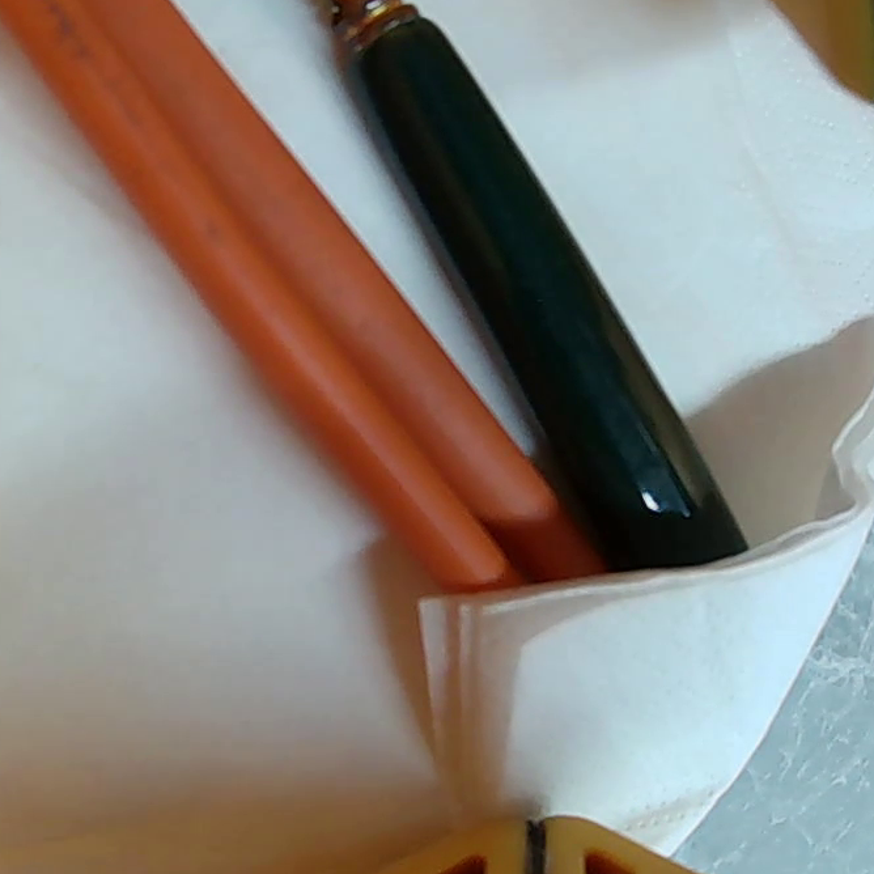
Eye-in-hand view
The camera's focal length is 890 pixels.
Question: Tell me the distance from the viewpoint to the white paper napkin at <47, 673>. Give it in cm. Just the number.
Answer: 6.5

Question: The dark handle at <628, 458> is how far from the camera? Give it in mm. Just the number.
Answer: 86

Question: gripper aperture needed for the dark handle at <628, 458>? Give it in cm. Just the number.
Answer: 1.2

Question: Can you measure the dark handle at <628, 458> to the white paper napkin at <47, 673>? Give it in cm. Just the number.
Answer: 5.8

